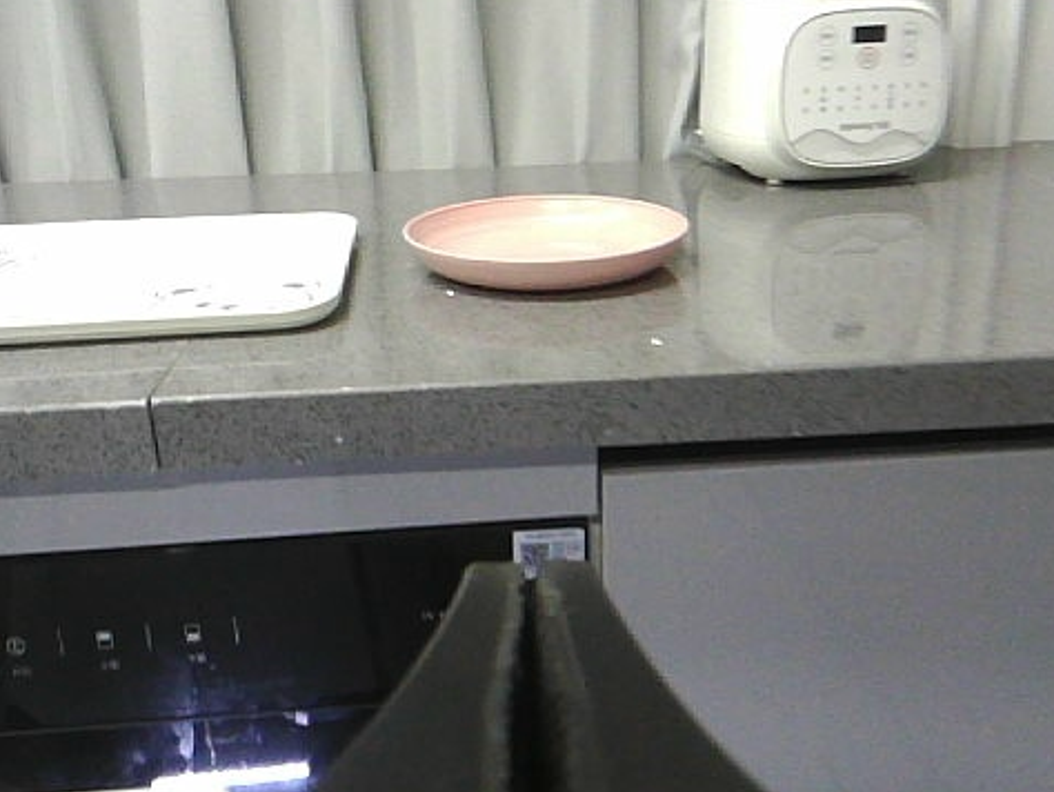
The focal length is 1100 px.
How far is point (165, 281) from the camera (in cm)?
74.3
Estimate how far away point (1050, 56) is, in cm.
116.4
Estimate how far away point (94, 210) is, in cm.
99.2
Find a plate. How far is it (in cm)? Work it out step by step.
Pixel: (514, 241)
Edge pixels: (410, 242), (681, 242)
Apparent size = 681 - 410 = 271 px
True size ~ 19.2 cm
Depth = focal length * true size / apparent size = 1100 * 19.2 / 271 = 77.9 cm
